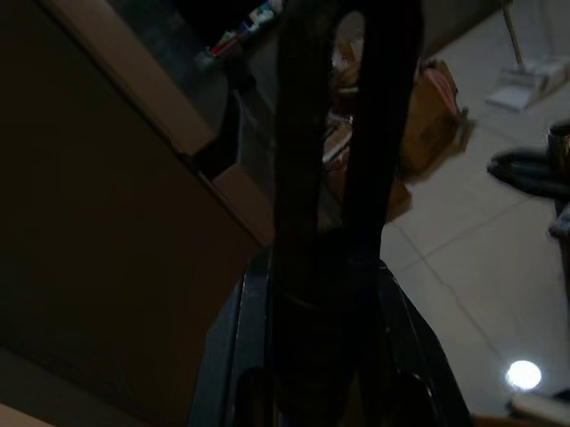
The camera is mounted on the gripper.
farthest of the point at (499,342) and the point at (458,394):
the point at (499,342)
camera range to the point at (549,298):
896 millimetres
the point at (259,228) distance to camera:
511 millimetres
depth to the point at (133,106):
417 millimetres
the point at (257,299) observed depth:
72 millimetres
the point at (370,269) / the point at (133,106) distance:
420 millimetres
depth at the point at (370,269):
70 millimetres
